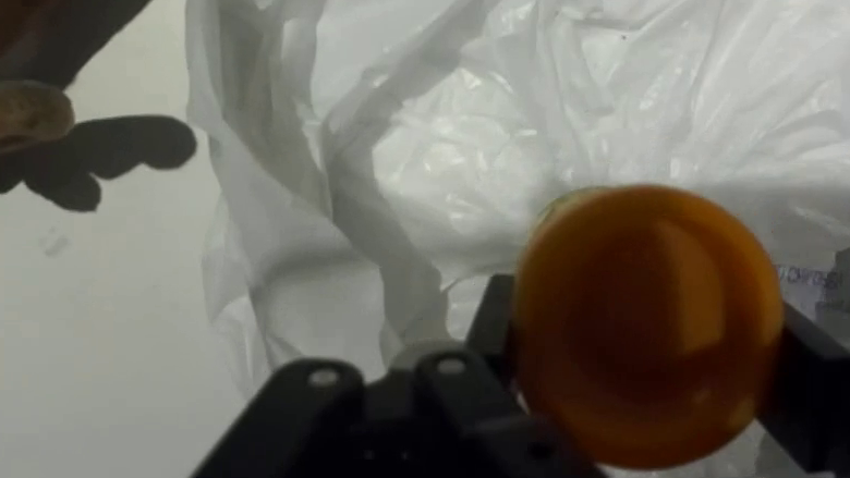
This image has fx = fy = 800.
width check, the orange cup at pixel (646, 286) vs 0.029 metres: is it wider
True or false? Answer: True
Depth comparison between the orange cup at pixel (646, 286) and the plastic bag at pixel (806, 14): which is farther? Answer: The plastic bag
